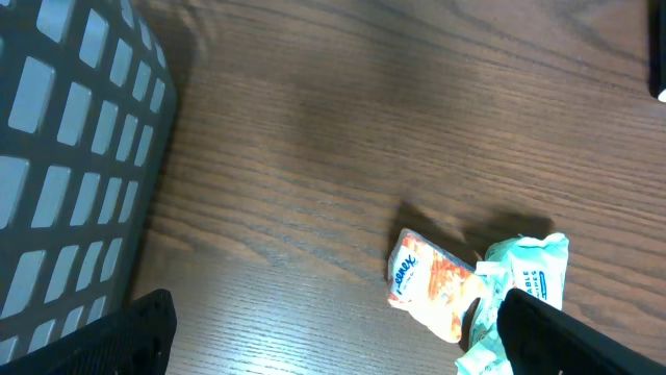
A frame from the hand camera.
Quick one: is the snack at (435, 284) under 3 centimeters wide?
No

Give the depth of the snack at (435, 284) relative to the camera. No need to be exact.
22 centimeters

